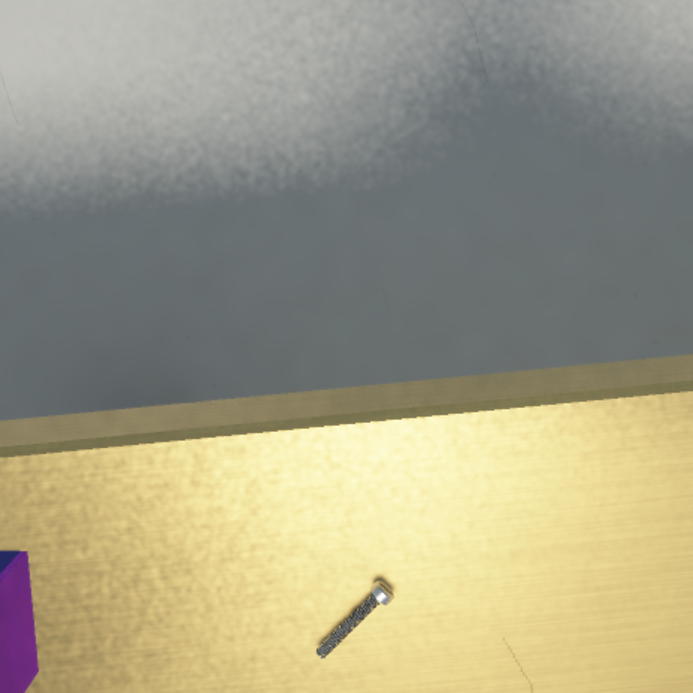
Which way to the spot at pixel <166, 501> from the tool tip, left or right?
With respect to the fingers, the spot at pixel <166, 501> is located on the left.
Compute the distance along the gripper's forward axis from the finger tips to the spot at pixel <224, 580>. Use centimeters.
The spot at pixel <224, 580> lies ahead of the gripper tips, along the gripper axis, by 10.2 cm.
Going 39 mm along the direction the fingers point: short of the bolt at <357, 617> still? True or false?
true
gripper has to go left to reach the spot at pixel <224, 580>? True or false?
true
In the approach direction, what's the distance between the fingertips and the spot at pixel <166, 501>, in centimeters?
Moving straight along its axis, the tool tip reaches the level of the spot at pixel <166, 501> after 10.2 cm.
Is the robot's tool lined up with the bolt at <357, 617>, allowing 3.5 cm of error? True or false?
false
